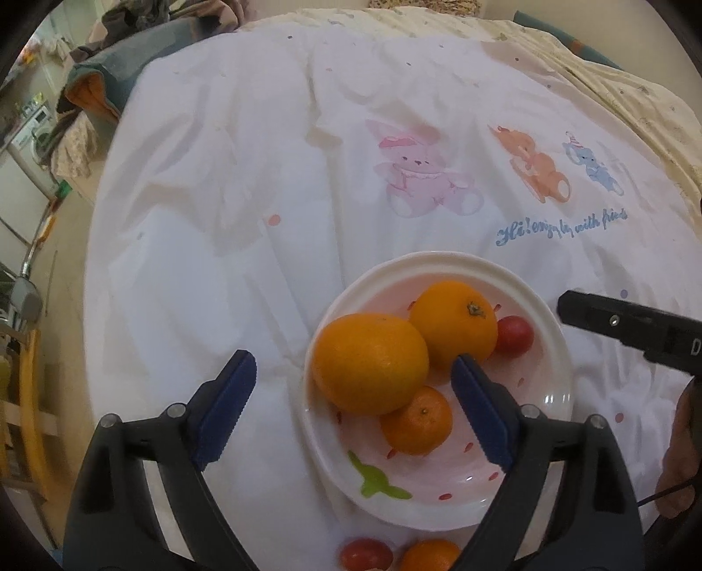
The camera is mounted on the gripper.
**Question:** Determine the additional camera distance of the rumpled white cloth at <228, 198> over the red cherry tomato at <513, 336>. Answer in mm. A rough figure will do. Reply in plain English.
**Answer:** About 59 mm.

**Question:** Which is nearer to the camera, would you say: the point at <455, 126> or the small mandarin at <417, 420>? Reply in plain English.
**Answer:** That would be the small mandarin at <417, 420>.

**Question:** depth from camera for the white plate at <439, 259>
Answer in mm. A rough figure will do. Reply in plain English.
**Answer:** Maybe 198 mm.

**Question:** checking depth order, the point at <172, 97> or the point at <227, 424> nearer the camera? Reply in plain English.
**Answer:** The point at <227, 424>, I think.

